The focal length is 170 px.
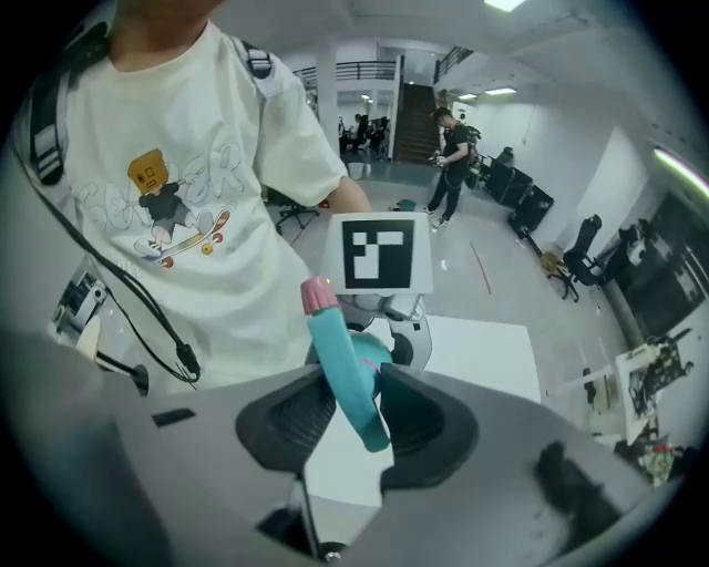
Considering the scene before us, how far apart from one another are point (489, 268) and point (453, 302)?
862 millimetres

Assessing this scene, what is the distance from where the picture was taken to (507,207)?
245.5 cm

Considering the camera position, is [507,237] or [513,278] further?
[507,237]

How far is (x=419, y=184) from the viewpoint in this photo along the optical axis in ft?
8.81

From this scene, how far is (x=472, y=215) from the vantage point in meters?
2.66

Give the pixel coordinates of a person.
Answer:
[452,167]

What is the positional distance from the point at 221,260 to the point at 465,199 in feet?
11.80

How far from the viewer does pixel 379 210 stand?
8.416ft

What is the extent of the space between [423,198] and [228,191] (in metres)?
3.20

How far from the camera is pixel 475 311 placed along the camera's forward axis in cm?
144.9

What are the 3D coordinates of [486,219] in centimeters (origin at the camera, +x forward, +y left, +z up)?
(259.8, -242.3, 122.1)

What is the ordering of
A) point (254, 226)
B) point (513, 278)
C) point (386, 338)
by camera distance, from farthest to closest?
point (513, 278) > point (386, 338) > point (254, 226)

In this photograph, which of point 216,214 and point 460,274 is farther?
point 460,274

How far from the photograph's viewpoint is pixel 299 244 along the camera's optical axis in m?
2.09

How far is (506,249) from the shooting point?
2062 mm

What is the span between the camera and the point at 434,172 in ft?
10.96

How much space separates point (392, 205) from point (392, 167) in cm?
147.4

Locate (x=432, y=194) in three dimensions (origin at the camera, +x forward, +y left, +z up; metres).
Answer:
(2.621, -1.307, 1.598)
